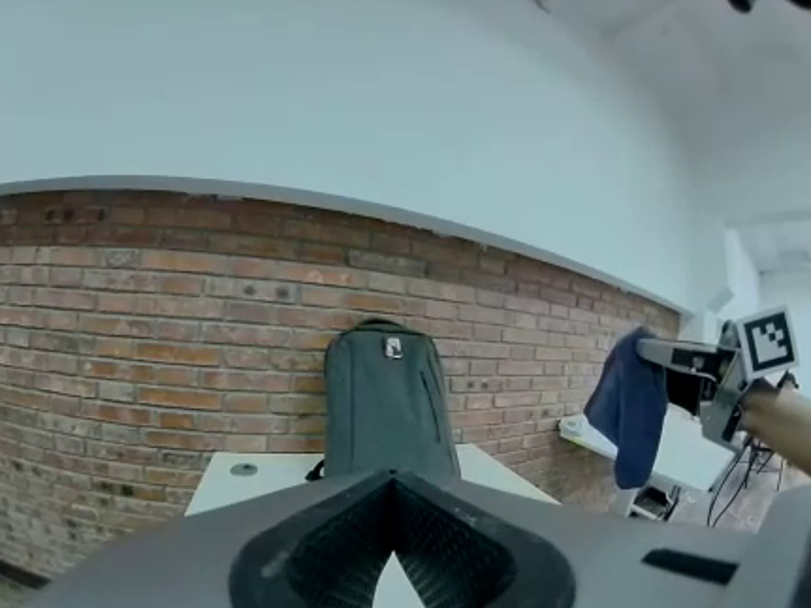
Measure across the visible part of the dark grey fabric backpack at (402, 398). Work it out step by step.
True size: about 26.4 cm
Edge pixels: (328, 398), (445, 398)
Size in pixels = 445 - 328 = 117 px
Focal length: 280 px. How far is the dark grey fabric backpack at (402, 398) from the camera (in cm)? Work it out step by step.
Distance = focal length * true size / size in pixels = 280 * 26.4 / 117 = 63.2 cm
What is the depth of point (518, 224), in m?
0.750
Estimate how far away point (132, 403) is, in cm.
59.6
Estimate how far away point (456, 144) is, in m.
0.663
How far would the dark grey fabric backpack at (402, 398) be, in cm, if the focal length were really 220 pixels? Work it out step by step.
Distance = focal length * true size / size in pixels = 220 * 26.4 / 117 = 49.6 cm
